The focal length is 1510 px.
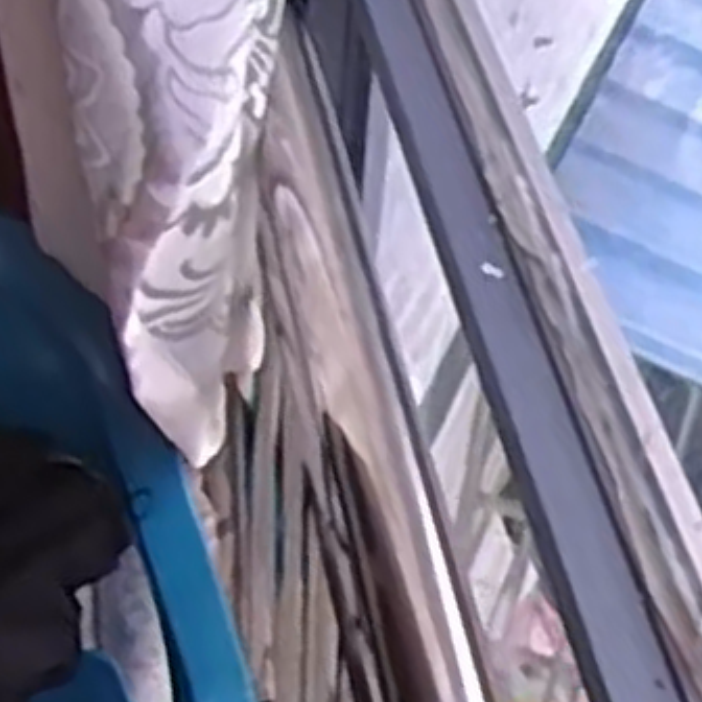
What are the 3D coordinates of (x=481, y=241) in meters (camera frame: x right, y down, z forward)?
(0.068, -0.057, 0.796)

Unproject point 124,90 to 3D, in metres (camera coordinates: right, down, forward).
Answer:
(-0.098, -0.112, 0.676)

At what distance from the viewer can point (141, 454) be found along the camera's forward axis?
1.229m

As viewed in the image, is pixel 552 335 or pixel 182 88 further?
pixel 552 335

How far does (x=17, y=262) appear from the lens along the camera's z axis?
115.6cm

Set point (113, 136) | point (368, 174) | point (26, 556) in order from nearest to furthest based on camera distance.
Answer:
point (113, 136)
point (26, 556)
point (368, 174)

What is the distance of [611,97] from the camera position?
9.028 feet

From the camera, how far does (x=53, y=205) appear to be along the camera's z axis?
104.7cm

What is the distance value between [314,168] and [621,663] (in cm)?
46.0

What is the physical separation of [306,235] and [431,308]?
42.51 inches

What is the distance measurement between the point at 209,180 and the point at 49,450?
18.97 inches

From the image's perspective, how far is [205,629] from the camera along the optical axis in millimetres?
1221

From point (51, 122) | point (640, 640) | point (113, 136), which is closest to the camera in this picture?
point (640, 640)

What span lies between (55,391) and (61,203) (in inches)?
8.88

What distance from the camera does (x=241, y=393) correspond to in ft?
4.335

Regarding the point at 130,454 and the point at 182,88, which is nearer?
the point at 182,88

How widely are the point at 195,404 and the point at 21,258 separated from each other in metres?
0.237

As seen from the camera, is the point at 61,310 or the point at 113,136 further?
the point at 61,310

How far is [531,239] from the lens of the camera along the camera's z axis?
792 mm

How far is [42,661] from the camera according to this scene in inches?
44.65

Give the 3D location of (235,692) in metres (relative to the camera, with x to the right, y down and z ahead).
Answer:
(-0.091, 0.268, 1.174)

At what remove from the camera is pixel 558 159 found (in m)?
2.869

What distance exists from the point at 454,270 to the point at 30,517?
48.8 cm
